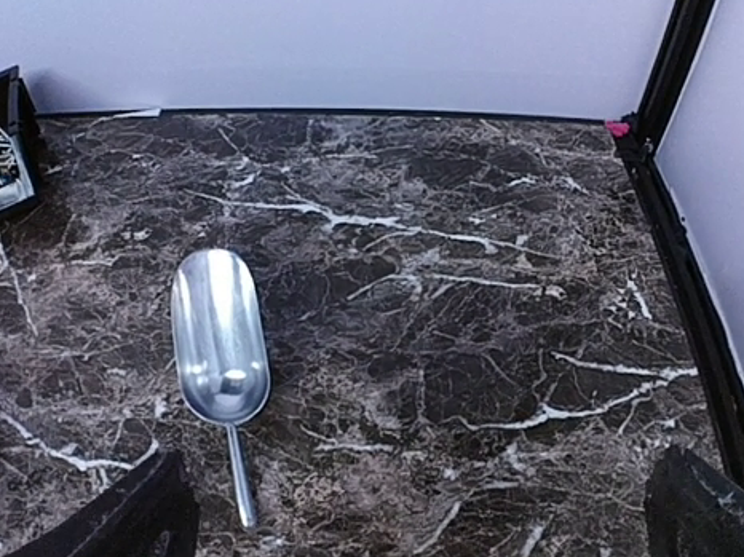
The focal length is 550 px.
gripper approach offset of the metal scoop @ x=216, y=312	199 millimeters
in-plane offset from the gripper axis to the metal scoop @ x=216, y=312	127 millimeters left, 109 millimeters down
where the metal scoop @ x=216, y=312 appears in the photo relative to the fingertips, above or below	above
